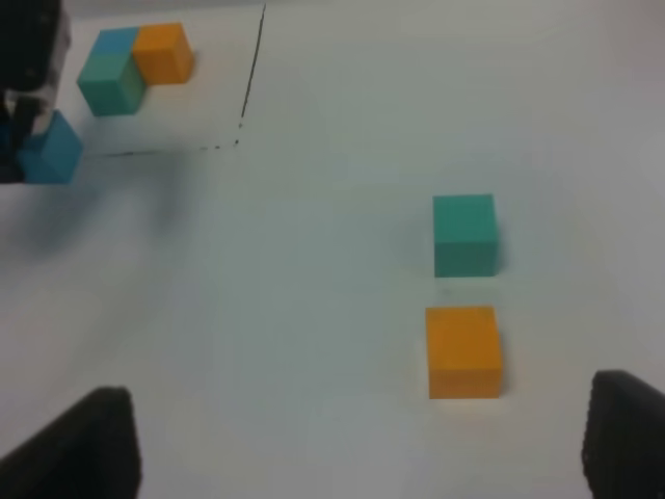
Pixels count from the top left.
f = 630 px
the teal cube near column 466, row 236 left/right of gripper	right
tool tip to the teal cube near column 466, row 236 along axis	26 centimeters
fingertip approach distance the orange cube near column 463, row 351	20 centimeters
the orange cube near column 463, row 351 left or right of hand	right
